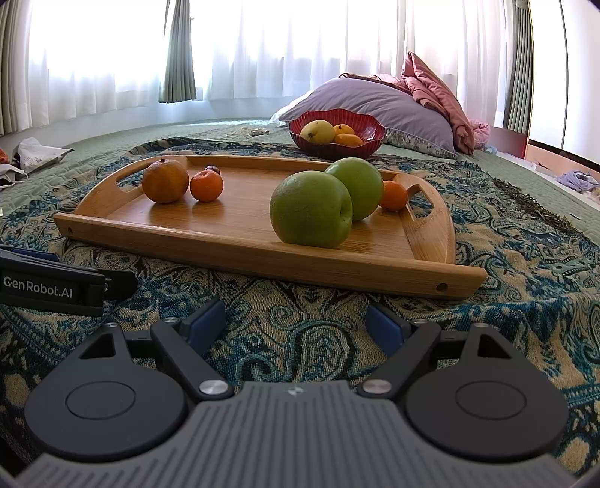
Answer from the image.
I want to know how far the surface at (152, 299) is from the camera. Answer in a sentence.
The surface at (152, 299) appears at a camera distance of 15.4 cm.
I want to know how far the surface at (490, 69) is from the camera. Answer in a sentence.
The surface at (490, 69) appears at a camera distance of 117.8 cm.
I want to know how far the surface at (167, 315) is from the camera. Answer in a sentence.
The surface at (167, 315) appears at a camera distance of 14.5 cm.
I want to know how far the surface at (481, 280) is from the camera. Answer in a sentence.
The surface at (481, 280) appears at a camera distance of 15.5 cm.
